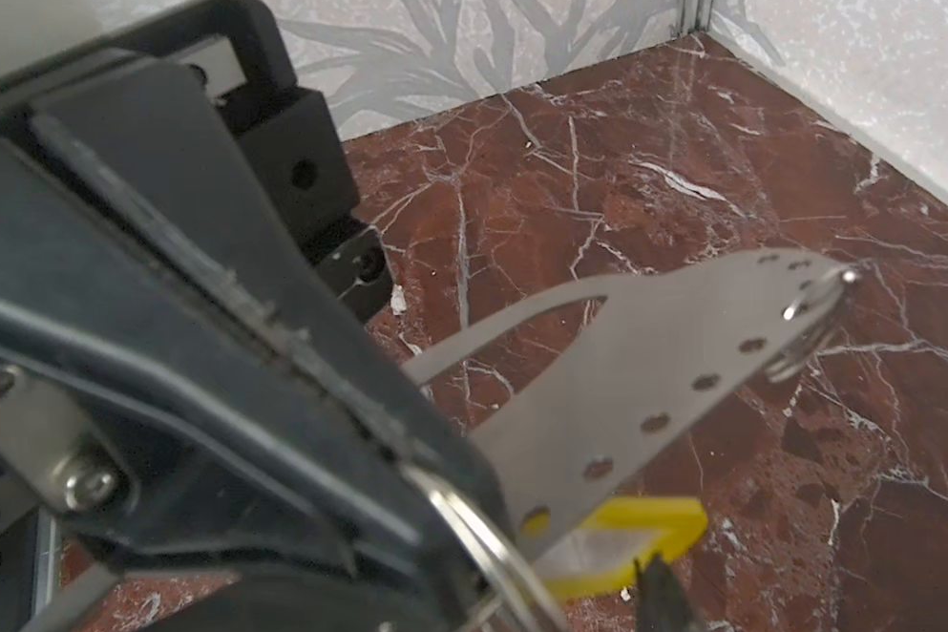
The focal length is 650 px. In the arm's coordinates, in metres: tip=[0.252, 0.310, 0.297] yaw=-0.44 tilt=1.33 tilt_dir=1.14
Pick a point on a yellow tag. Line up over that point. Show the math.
Yellow tag: at (631, 541)
Where the gripper would land: below the image
Offset right in the image ≈ 0.014 m
Offset up in the image ≈ 0.003 m
Image right, in the arm's axes = (cos(yaw), sin(yaw)) = (cos(-0.44), sin(-0.44)) = (0.905, -0.426)
Image up, in the arm's axes = (-sin(yaw), cos(yaw)) = (0.426, 0.905)
Move = offset right * image right + offset up * image up = 0.014 * (0.905, -0.426) + 0.003 * (0.426, 0.905) = (0.014, -0.003) m
Goal = tip + move = (0.252, 0.310) + (0.014, -0.003) = (0.266, 0.307) m
Length of the move = sqrt(0.014^2 + (-0.003)^2) = 0.014 m
Lined up before moving (within 0.02 m)? 0.014 < 0.02, so yes
